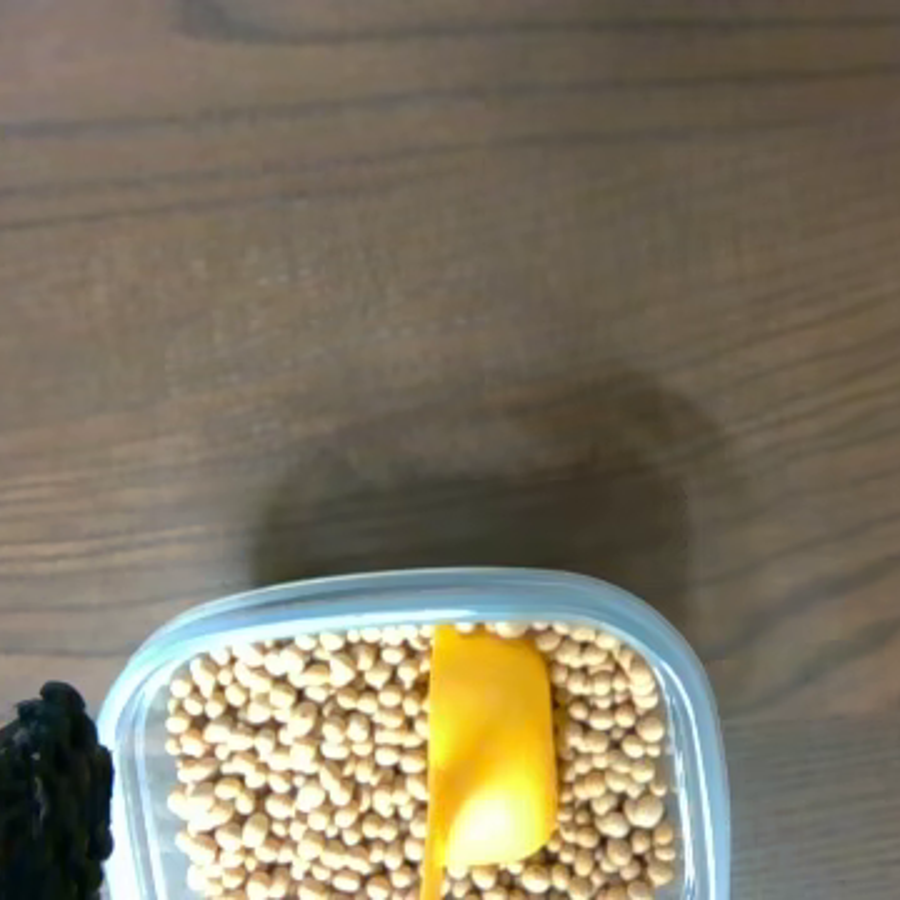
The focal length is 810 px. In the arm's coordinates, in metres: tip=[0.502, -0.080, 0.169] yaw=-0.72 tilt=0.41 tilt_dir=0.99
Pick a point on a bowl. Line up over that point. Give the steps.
Bowl: pixel (426, 596)
Spot straight below the gripper: (507, 572)
Gap right in the picture ≈ -0.021 m
Gap up in the picture ≈ -0.006 m
Picture right, in the arm's axes = (cos(yaw), sin(yaw)) = (cos(-0.72), sin(-0.72)) = (0.752, -0.659)
Picture up, in the arm's axes = (-sin(yaw), cos(yaw)) = (0.659, 0.752)
Move = gap right × picture right + gap up × picture up = -0.021 × (0.752, -0.659) + (-0.006) × (0.659, 0.752) = (-0.020, 0.009) m
New position = tip + move = (0.502, -0.080) + (-0.020, 0.009) = (0.482, -0.071) m
Distance to move = √((-0.020)² + 0.009²) = 0.022 m
Lined up before the move (within 0.02 m)? 0.022 ≥ 0.02, so no
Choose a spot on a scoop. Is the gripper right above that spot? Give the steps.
Scoop: pixel (493, 753)
Spot straight below the gripper: (507, 572)
Gap right in the picture ≈ -0.004 m
Gap up in the picture ≈ -0.046 m
Picture right, in the arm's axes = (cos(yaw), sin(yaw)) = (cos(-0.72), sin(-0.72)) = (0.752, -0.659)
Picture up, in the arm's axes = (-sin(yaw), cos(yaw)) = (0.659, 0.752)
Move = gap right × picture right + gap up × picture up = -0.004 × (0.752, -0.659) + (-0.046) × (0.659, 0.752) = (-0.033, -0.032) m
New position = tip + move = (0.502, -0.080) + (-0.033, -0.032) = (0.469, -0.112) m
Distance to move = √((-0.033)² + (-0.032)²) = 0.046 m
Lined up (within 0.02 m)? 0.046 ≥ 0.02, so no
